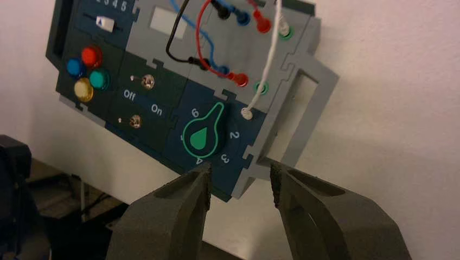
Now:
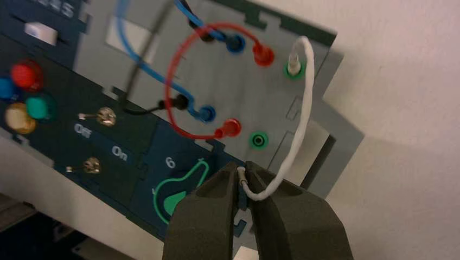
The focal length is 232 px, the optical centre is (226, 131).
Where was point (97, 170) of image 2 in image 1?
[138, 125]
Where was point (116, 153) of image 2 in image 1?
[154, 109]
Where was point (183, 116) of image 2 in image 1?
[205, 75]
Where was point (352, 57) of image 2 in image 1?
[340, 34]
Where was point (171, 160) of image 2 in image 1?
[196, 111]
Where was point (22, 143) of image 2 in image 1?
[83, 110]
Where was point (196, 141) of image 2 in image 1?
[215, 93]
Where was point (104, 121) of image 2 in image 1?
[146, 85]
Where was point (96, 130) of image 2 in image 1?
[139, 93]
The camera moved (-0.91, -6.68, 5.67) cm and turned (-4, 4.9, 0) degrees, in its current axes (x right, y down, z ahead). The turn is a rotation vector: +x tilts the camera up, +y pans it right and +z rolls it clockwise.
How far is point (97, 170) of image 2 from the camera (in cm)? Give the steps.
Match in image 1: (138, 125)
Lens distortion: small
With the camera's turn undone = (138, 125) rotated by (4, -4.9, 0) degrees = (114, 108)
Disparity in y = 108 - 170 = -62 px
Pixels from centre = 108 - 131 = -23 px
Depth = (focal length · move down - pixels from centre · move ahead) / disparity = (232 · (-6.68) - (-23) · 5.67) / (-62) = (-1549.76 - (-130.41)) / (-62) = -1419.35 / (-62) = 22.9 cm
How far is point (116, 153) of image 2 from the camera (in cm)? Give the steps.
Match in image 1: (154, 109)
Lens distortion: small
With the camera's turn undone = (154, 109) rotated by (4, -4.9, 0) degrees = (131, 92)
Disparity in y = 92 - 153 = -61 px
Pixels from centre = 92 - 131 = -39 px
Depth = (focal length · move down - pixels from centre · move ahead) / disparity = (232 · (-6.68) - (-39) · 5.67) / (-61) = (-1549.76 - (-221.13)) / (-61) = -1328.63 / (-61) = 21.8 cm
